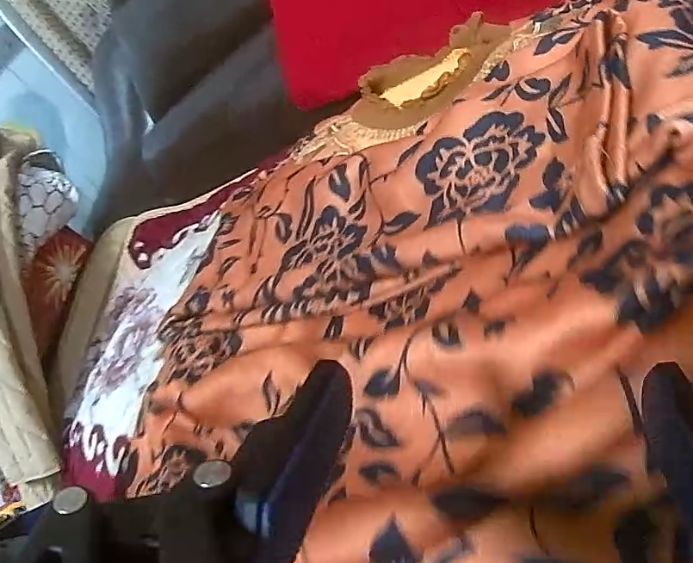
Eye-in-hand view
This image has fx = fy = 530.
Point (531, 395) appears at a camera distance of fifteen centimetres.
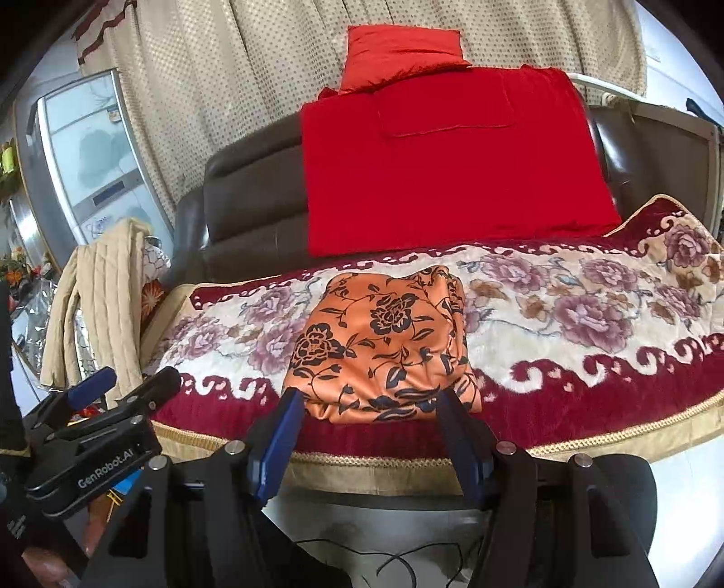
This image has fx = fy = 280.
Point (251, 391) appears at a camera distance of forty-one centimetres.
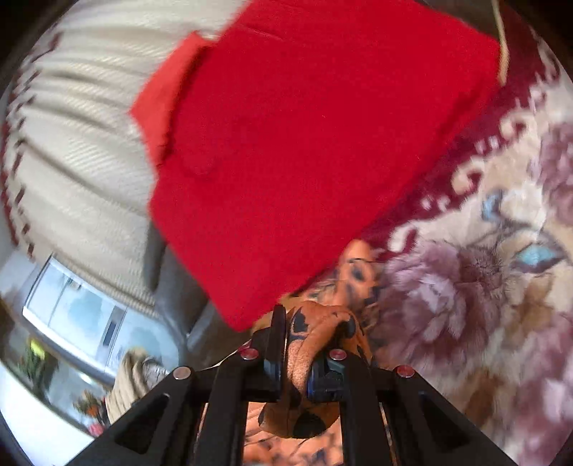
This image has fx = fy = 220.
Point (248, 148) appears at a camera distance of thirty-eight centimetres.
